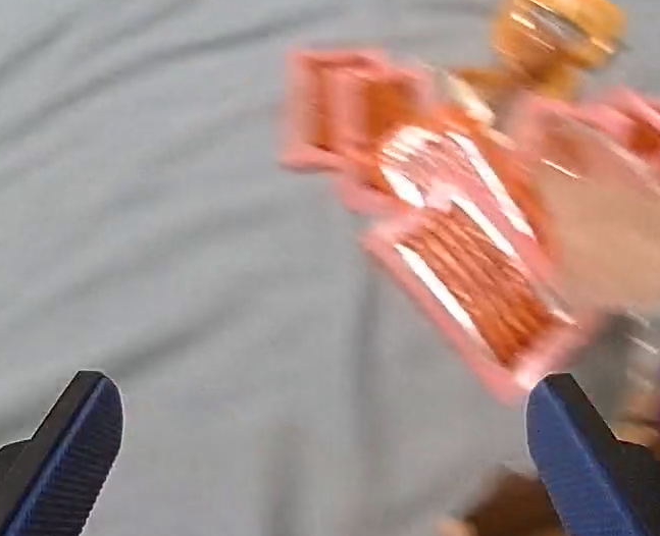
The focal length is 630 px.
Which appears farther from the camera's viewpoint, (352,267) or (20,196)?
(20,196)

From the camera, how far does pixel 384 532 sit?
248mm

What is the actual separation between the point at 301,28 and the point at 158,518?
1.153 feet

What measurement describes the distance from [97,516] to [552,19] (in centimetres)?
40.6

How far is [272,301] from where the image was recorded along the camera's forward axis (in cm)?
31.5

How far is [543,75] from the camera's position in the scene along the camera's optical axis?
37.7 cm

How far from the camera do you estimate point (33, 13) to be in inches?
19.92

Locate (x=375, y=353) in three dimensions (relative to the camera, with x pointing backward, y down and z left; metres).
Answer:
(-0.295, 0.040, -0.022)

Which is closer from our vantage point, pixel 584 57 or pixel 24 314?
pixel 24 314

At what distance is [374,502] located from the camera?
256 millimetres

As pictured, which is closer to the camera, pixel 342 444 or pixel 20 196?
pixel 342 444

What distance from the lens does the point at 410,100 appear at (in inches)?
15.23

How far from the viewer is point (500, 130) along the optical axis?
35.6 cm

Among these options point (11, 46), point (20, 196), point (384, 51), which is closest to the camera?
point (20, 196)

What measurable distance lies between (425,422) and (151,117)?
10.52 inches

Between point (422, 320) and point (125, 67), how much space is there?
29.7cm

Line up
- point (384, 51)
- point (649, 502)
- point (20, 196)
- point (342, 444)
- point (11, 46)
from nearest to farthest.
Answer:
point (649, 502), point (342, 444), point (20, 196), point (384, 51), point (11, 46)

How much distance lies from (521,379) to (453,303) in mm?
52

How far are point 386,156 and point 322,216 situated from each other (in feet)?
0.183

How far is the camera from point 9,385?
29.6 centimetres

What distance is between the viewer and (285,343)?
30.2 centimetres

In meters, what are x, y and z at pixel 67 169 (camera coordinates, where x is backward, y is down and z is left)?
(-0.382, -0.062, 0.171)

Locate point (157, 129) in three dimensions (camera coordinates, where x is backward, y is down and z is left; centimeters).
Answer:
(-39.5, -9.0, 11.4)
